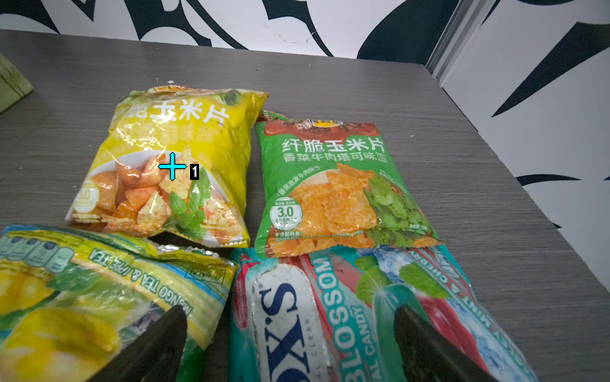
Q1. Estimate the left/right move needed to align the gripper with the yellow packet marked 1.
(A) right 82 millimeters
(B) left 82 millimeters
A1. (B) left 82 millimeters

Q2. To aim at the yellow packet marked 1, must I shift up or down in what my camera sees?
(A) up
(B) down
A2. (A) up

